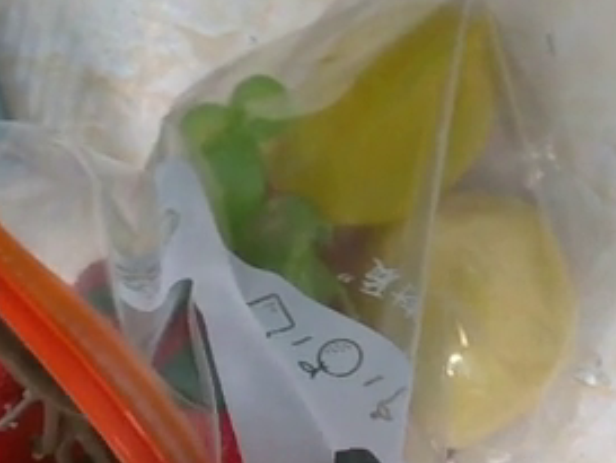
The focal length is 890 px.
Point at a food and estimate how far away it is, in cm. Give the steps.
Pixel: (499, 306)
Endpoints: (485, 436), (510, 200)
Span in pixels = sqrt((510 - 485)**2 + (436 - 200)**2) = 237 px
Real span ~ 8.3 cm
Depth = focal length * real span / span in pixels = 890 * 8.3 / 237 = 31.2 cm
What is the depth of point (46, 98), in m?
0.374
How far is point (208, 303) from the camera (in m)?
0.185
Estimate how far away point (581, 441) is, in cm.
33.1
